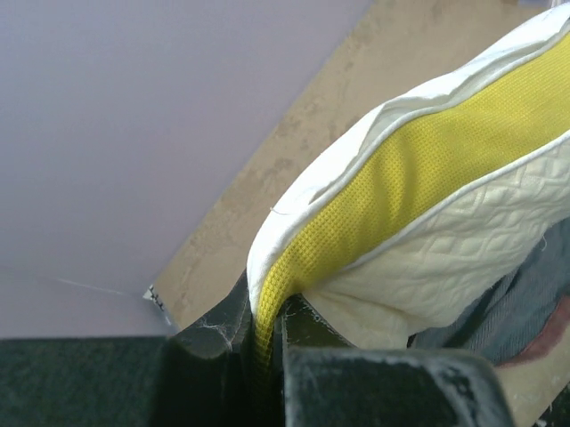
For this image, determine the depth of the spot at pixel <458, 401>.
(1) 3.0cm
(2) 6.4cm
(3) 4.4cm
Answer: (1)
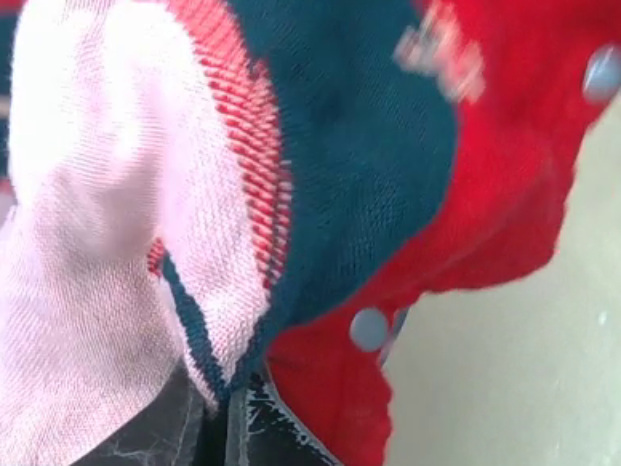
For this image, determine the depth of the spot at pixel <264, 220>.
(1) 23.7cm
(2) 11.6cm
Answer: (2)
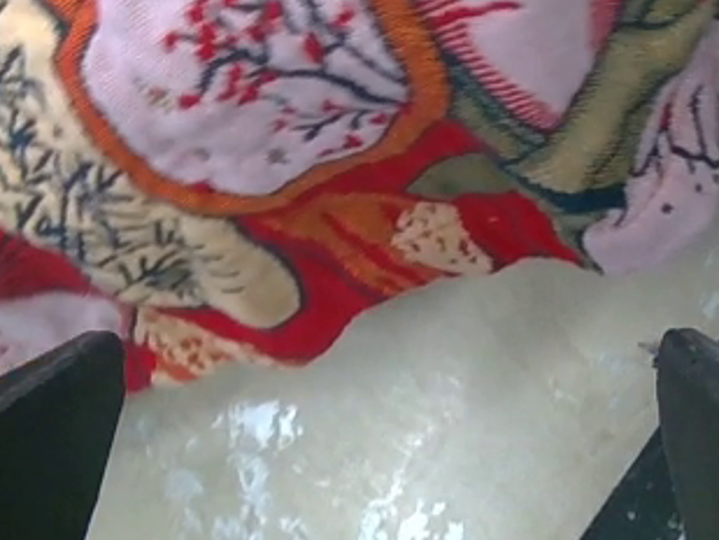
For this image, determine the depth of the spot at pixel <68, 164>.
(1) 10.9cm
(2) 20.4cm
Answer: (2)
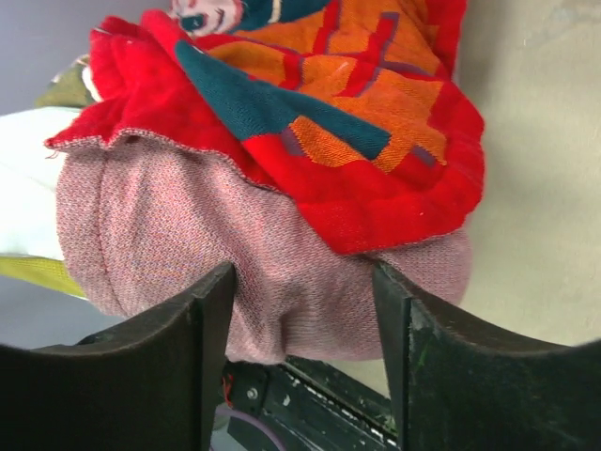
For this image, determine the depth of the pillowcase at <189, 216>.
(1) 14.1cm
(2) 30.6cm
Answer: (1)
